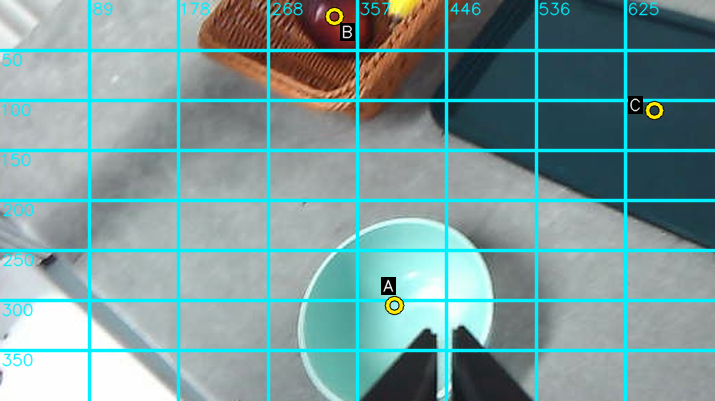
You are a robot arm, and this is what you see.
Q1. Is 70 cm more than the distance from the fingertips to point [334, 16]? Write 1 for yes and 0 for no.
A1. 1

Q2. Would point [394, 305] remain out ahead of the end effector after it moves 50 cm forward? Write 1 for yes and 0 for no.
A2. 0

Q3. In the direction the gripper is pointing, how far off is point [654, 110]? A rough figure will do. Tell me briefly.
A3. 32 cm.

